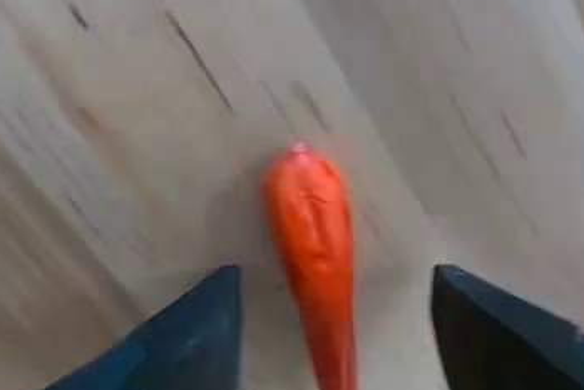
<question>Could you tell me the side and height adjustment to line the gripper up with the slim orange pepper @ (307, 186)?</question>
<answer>I'd say 0.009m to the left and 0.023m up.</answer>
